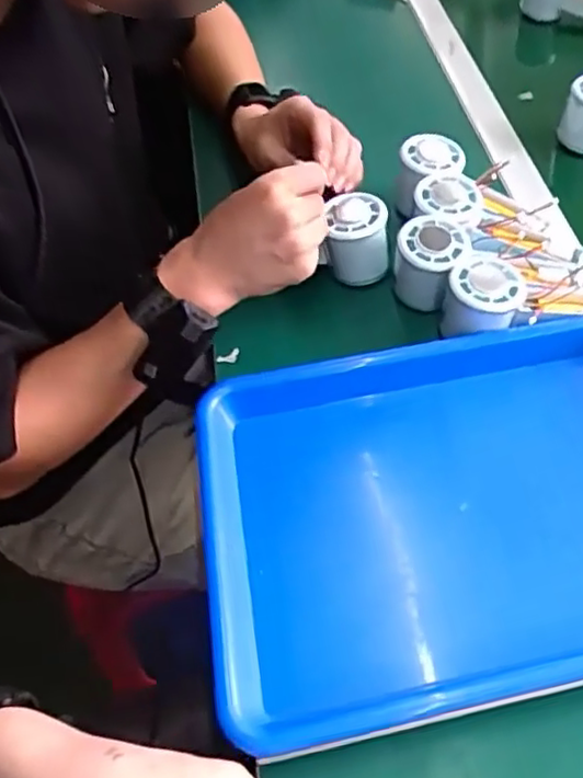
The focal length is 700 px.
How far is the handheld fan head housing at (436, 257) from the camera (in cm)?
57.7
